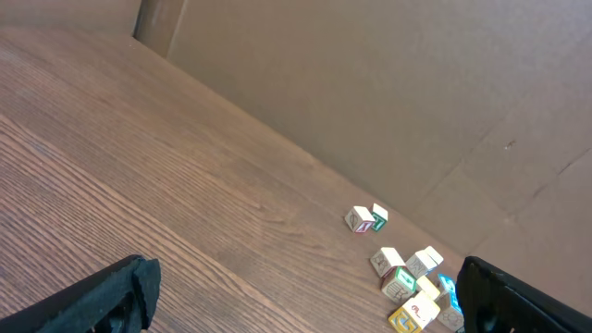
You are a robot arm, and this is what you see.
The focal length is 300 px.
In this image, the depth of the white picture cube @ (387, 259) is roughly 0.41 meters.
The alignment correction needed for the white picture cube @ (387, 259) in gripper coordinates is 0.12 meters right and 0.22 meters down.
